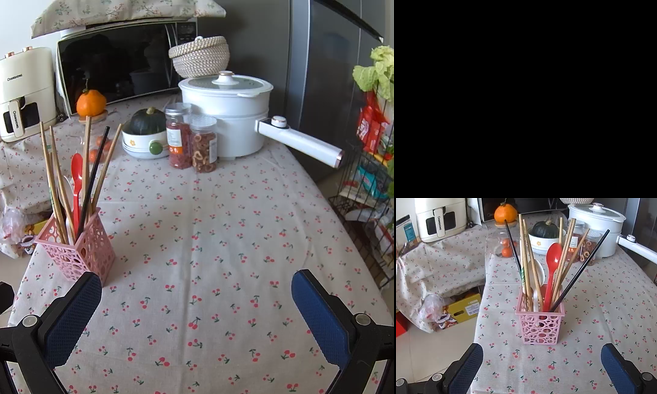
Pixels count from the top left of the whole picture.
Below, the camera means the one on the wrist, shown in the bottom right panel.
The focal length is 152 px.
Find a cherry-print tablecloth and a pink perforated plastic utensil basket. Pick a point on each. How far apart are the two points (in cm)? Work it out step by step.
Cherry-print tablecloth: pixel (572, 383), depth ≈ 24.6 cm
Pink perforated plastic utensil basket: pixel (539, 327), depth ≈ 26.5 cm
Difference across the image ≈ 11.9 cm
Depth difference = 26.5 - 24.6 = 1.9 cm
Distance = sqrt(difference across the image^2 + depth difference^2) = sqrt(11.9^2 + 1.9^2) = 12.1 cm
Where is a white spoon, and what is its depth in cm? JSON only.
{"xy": [538, 273], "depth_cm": 27.3}
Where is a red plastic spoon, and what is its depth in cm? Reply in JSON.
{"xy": [551, 269], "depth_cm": 25.7}
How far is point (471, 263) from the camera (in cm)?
62.8
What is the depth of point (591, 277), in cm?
47.5
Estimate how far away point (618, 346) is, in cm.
29.8
